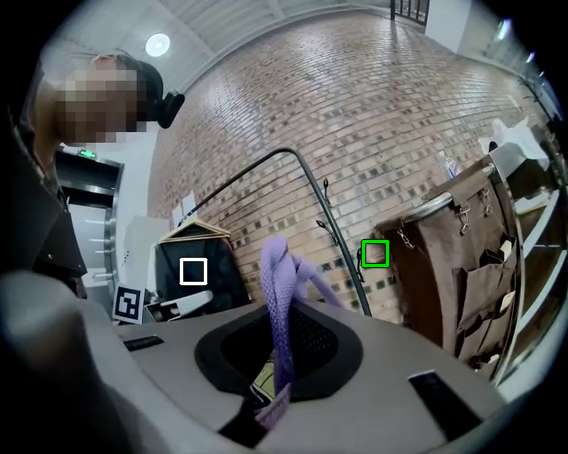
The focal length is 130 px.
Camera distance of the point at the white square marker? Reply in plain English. 646 millimeters.
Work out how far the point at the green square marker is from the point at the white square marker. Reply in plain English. Around 976 millimeters.
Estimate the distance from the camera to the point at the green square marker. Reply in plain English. Maybe 587 millimeters.
